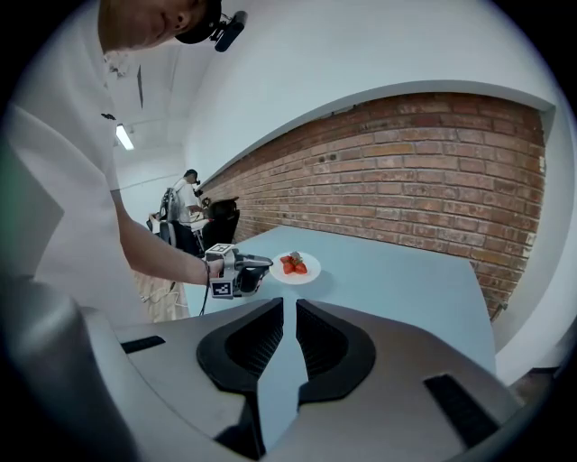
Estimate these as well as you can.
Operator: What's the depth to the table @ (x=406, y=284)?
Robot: 341 mm
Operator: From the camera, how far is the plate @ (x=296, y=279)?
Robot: 353 mm
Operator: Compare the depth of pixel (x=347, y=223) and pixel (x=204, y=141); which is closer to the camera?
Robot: pixel (x=347, y=223)
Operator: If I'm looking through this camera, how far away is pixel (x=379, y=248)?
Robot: 567 mm
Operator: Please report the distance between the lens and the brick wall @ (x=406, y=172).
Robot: 443 mm
